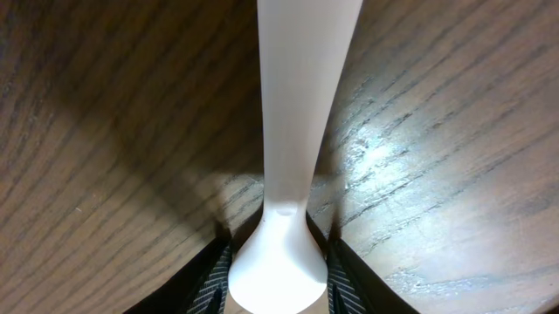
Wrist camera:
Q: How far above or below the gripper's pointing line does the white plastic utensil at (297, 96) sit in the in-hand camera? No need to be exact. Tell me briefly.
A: You need 57 millimeters up.
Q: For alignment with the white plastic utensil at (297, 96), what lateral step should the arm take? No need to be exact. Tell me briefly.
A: Roughly 5 millimeters to the right.
